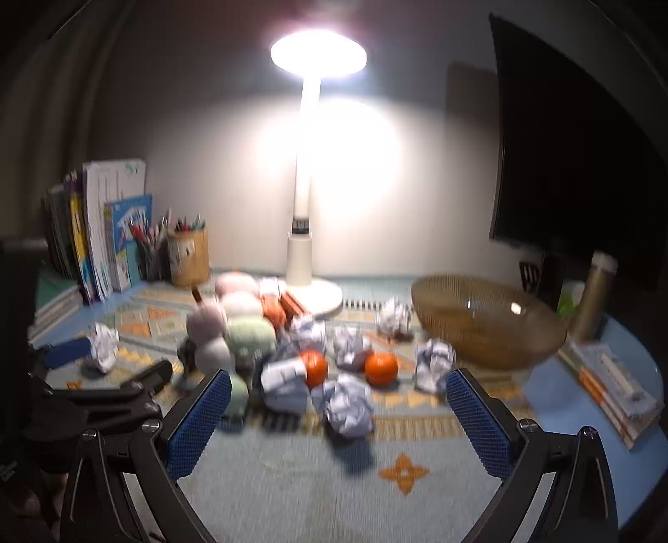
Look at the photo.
In this photo, of the spot at pixel 340,399 and the spot at pixel 326,493, the more distant one is the spot at pixel 340,399.
For the spot at pixel 385,362 versus the spot at pixel 370,464, closer to the camera is the spot at pixel 370,464.
The direct distance between the spot at pixel 385,362 and the spot at pixel 274,95 works out to 0.552m.
Seen from the camera, the spot at pixel 274,95 lies at a depth of 0.420m.
